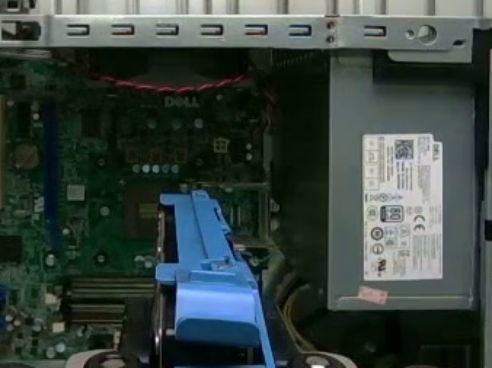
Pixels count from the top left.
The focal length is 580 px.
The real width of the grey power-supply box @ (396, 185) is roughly 7.7 centimeters.
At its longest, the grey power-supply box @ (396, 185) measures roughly 12.0 centimeters.
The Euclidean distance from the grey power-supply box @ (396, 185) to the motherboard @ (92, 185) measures 22.7 centimeters.
